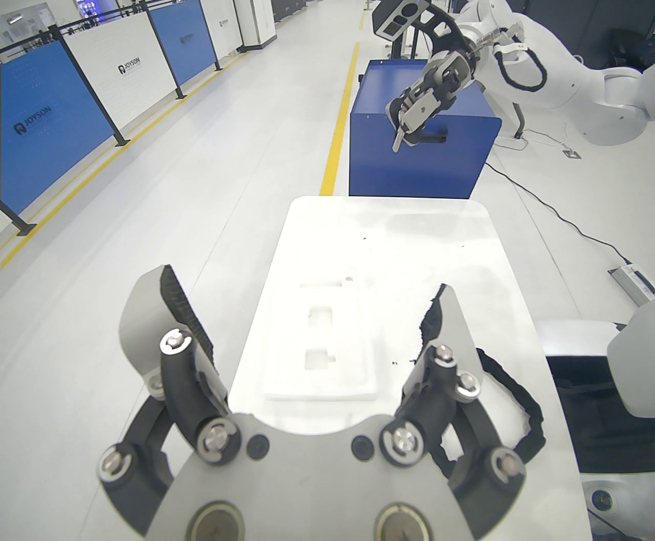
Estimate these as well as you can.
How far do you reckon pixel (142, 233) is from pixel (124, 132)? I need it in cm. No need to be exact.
Roughly 213 centimeters.

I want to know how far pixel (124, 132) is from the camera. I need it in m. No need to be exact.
Roughly 2.85 meters.

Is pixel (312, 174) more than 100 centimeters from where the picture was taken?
Yep.

